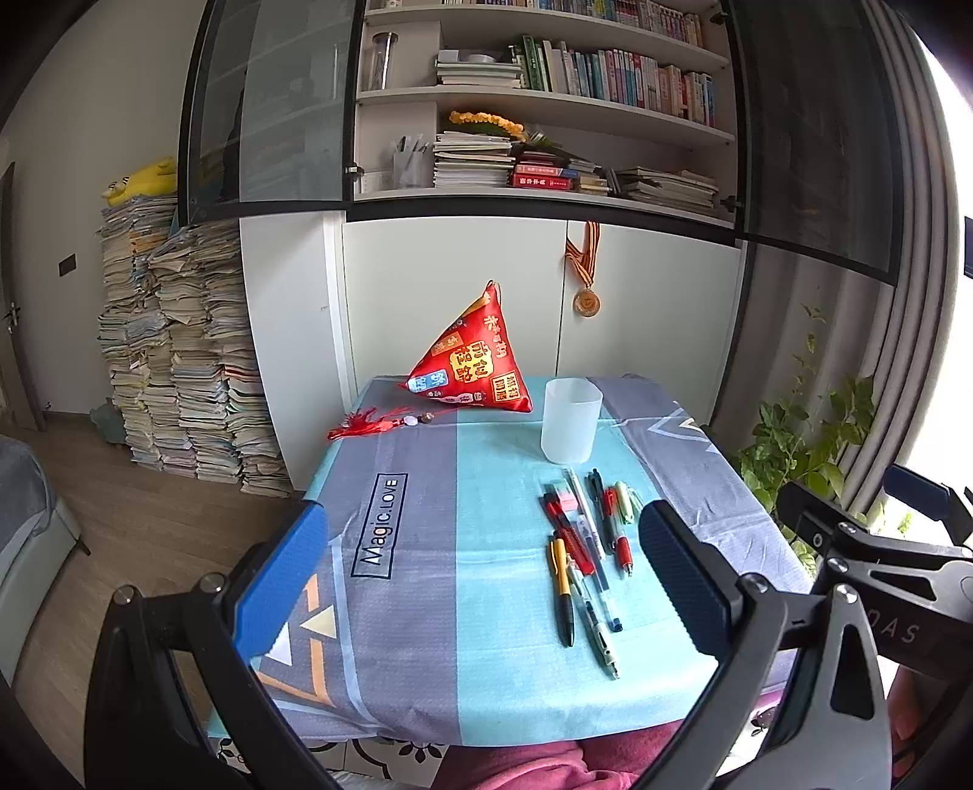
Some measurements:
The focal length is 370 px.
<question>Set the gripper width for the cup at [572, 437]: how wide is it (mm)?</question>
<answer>71 millimeters</answer>
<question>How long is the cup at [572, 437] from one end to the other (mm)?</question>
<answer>117 millimeters</answer>
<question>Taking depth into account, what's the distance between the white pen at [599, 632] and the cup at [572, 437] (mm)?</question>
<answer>257 millimeters</answer>
